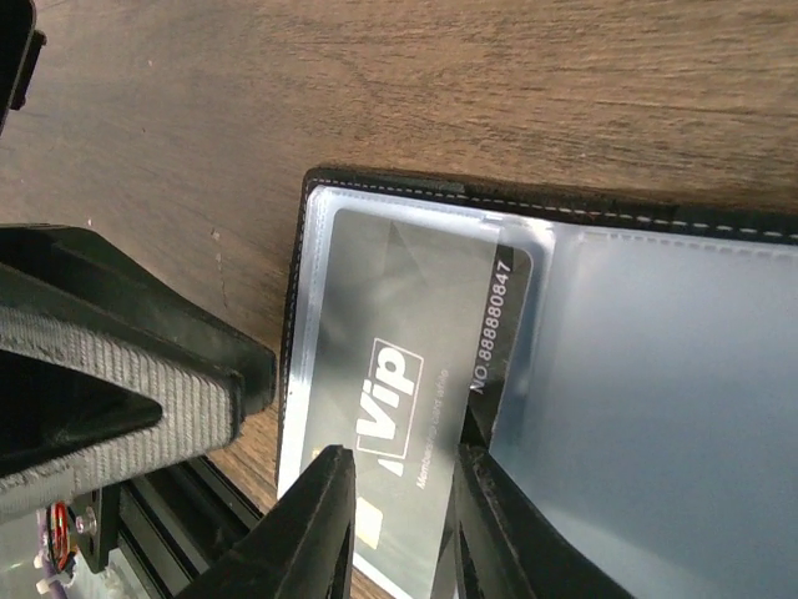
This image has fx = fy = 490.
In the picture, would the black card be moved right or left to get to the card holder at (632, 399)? right
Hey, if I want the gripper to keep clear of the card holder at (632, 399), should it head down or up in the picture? down
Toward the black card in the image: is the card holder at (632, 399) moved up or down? up
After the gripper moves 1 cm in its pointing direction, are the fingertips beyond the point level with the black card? No.
